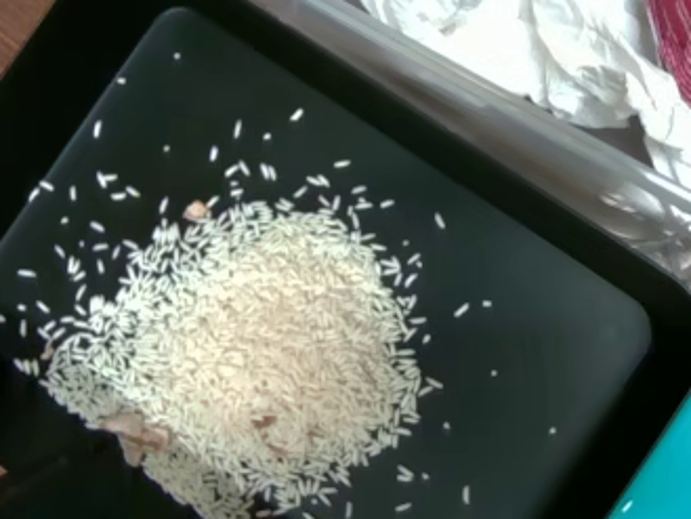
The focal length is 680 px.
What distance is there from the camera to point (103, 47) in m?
0.296

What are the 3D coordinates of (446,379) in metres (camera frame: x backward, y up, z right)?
(-0.266, -0.047, 0.040)

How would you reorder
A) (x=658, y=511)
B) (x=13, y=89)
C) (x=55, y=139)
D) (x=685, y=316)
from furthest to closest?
1. (x=55, y=139)
2. (x=13, y=89)
3. (x=658, y=511)
4. (x=685, y=316)

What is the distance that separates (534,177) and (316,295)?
3.88 inches

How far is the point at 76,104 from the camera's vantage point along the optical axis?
0.303 meters

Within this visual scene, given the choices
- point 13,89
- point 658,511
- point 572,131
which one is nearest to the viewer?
point 572,131

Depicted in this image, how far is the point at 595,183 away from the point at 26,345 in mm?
243

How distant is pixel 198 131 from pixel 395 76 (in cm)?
9.0

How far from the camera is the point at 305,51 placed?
0.275 m

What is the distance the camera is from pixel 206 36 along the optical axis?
0.978ft

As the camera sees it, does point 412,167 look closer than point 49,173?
Yes

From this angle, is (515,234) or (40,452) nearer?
(515,234)

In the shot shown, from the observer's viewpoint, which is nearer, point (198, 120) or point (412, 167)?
point (412, 167)

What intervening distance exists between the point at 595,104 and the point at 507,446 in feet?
0.437

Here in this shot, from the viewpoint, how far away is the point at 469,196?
0.879 feet

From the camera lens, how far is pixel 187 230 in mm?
295

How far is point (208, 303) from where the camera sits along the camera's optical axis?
29.0 centimetres

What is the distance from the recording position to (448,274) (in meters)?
0.268

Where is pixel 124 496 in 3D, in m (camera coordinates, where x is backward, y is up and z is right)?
(-0.104, -0.033, -0.030)

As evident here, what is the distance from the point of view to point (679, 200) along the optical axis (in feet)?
0.522

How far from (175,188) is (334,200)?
6.8cm

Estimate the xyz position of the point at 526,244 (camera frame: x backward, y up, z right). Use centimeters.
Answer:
(-26.2, 0.6, 7.1)
